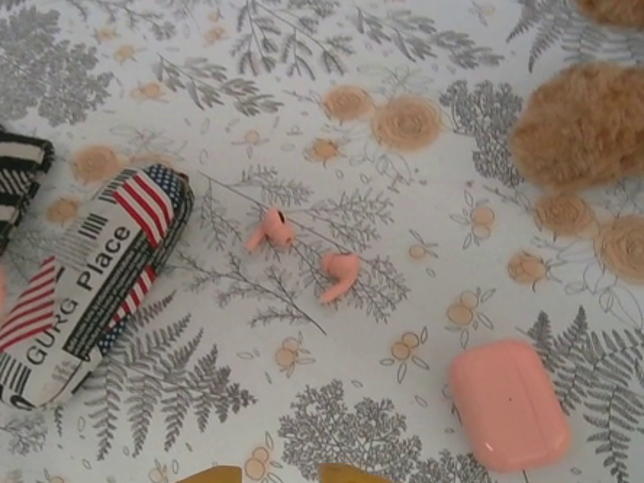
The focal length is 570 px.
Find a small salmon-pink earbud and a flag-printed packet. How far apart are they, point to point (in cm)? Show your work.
Small salmon-pink earbud: pixel (273, 226), depth: about 33.0 cm
Flag-printed packet: pixel (74, 306), depth: about 30.6 cm
Difference in the image plane: about 11.5 cm
Depth difference = 33.0 - 30.6 = 2.4 cm
Total distance = sqrt(difference in the image plane^2 + depth difference^2) = sqrt(11.5^2 + 2.4^2) = 11.7 cm
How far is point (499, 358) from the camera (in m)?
0.27
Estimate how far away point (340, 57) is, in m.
0.39
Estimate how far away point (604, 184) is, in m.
0.31
